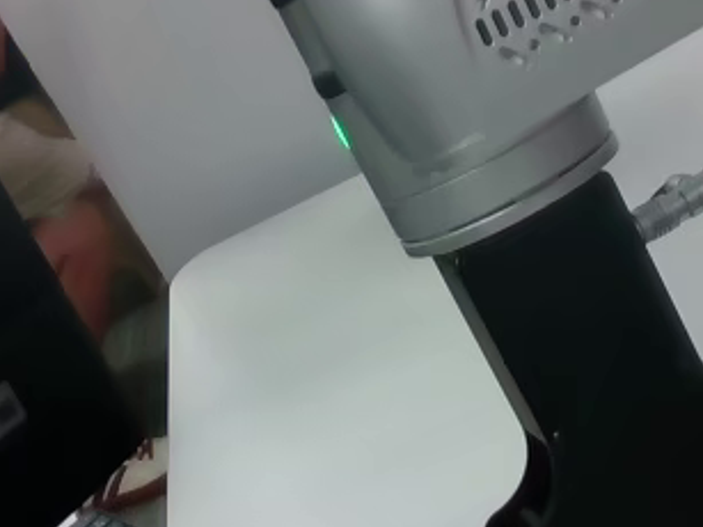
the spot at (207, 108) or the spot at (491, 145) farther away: the spot at (207, 108)
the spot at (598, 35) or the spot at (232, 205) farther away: the spot at (232, 205)
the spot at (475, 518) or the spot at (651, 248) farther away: the spot at (651, 248)
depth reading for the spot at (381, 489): 519 millimetres
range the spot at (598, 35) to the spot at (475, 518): 246 millimetres
